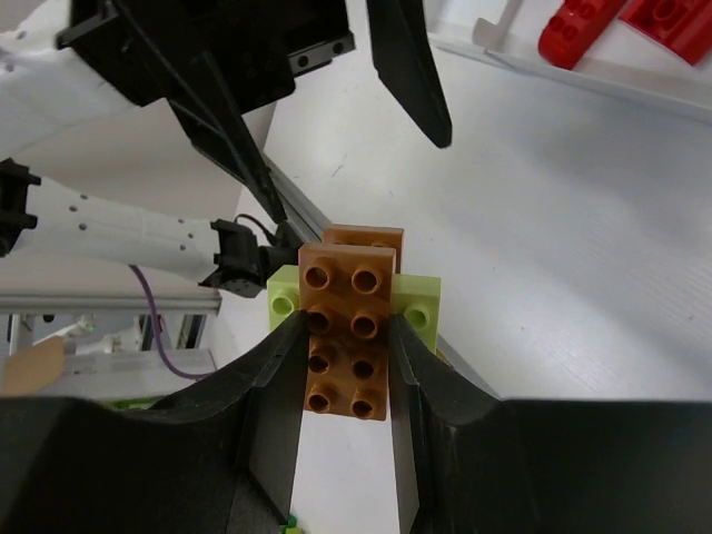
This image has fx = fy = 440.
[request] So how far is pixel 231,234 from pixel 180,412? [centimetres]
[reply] 51.4 centimetres
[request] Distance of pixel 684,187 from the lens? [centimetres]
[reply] 26.7 centimetres
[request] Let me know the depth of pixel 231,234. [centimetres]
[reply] 55.4 centimetres
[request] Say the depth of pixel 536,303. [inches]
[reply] 13.5 inches
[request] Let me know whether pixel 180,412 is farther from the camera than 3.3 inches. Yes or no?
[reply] no
